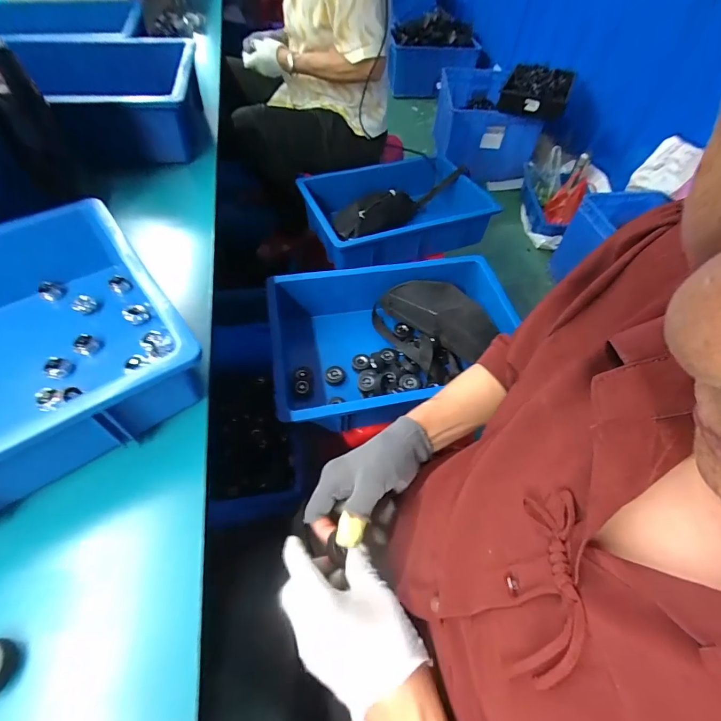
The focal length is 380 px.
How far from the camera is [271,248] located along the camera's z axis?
3.931 feet

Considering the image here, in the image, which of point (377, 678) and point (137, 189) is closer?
point (377, 678)

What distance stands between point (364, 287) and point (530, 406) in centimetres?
53.1

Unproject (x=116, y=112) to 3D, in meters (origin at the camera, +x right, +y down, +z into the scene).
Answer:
(-0.374, -0.380, 0.581)

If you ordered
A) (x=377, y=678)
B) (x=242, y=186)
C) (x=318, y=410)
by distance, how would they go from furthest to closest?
(x=242, y=186) → (x=318, y=410) → (x=377, y=678)

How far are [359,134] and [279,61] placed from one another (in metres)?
0.254

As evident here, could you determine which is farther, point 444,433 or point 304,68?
point 304,68

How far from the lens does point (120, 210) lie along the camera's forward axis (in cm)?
68.2

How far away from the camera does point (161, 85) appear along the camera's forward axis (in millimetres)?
831

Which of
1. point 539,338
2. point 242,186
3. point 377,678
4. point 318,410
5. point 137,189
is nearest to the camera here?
point 377,678

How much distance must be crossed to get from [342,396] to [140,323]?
0.359m

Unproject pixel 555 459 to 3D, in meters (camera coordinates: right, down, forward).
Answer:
(0.124, 0.063, 0.242)

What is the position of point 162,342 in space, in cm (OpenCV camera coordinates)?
(-21.5, -1.9, 41.2)

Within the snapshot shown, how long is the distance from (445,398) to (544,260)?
1463mm

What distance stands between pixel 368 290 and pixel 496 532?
574 millimetres

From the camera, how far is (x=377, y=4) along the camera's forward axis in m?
0.979

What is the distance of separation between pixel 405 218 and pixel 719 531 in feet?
3.487

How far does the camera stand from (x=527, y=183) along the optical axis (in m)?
1.807

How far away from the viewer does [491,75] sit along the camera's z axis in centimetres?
228.0

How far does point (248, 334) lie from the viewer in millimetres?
1025

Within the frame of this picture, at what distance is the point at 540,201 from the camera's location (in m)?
1.791

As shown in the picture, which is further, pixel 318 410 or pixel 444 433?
pixel 318 410

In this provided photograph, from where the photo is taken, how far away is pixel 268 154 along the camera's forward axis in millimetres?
1048
